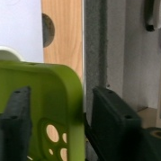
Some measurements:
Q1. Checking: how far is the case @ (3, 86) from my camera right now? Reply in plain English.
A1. Somewhere near 15.5 centimeters.

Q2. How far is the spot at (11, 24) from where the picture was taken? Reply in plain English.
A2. About 22.8 centimeters.

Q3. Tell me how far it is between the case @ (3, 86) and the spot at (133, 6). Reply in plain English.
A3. Around 159.1 centimeters, point to point.

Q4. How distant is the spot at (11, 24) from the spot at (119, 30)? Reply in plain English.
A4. approx 134.2 centimeters

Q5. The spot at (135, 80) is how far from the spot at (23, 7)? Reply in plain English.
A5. Approximately 158.8 centimeters.

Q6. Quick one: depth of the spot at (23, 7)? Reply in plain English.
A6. 23.9 centimeters or so.

